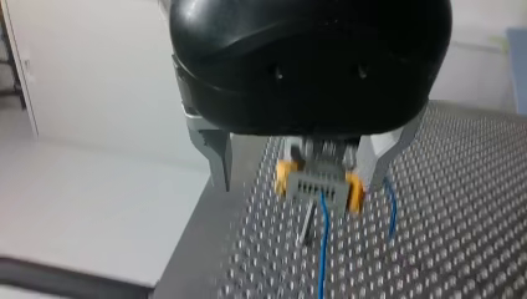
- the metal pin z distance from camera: 422 mm.
